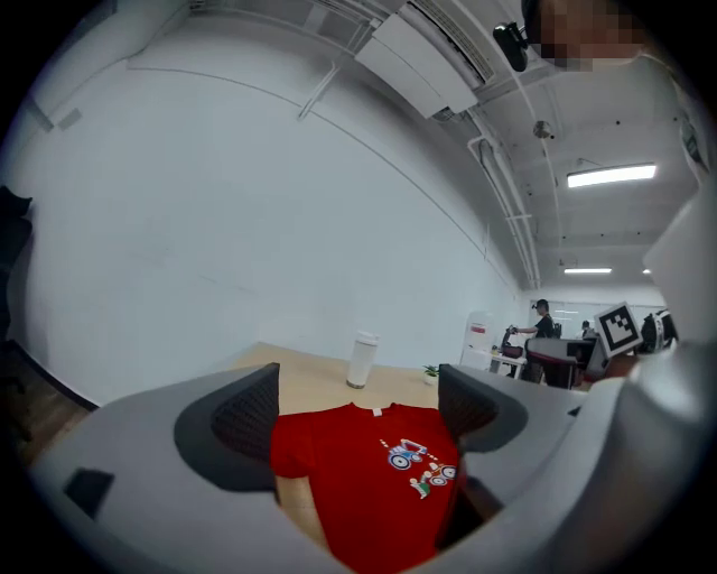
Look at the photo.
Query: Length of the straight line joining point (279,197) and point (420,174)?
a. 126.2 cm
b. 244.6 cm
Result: a. 126.2 cm
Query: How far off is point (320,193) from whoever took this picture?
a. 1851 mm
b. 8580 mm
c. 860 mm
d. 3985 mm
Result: c. 860 mm
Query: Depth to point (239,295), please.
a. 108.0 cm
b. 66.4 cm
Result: b. 66.4 cm
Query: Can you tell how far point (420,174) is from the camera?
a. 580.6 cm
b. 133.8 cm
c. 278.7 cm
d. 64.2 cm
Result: b. 133.8 cm
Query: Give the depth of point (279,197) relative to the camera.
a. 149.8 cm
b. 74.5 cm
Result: b. 74.5 cm
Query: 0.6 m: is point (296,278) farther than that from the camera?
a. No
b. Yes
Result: b. Yes
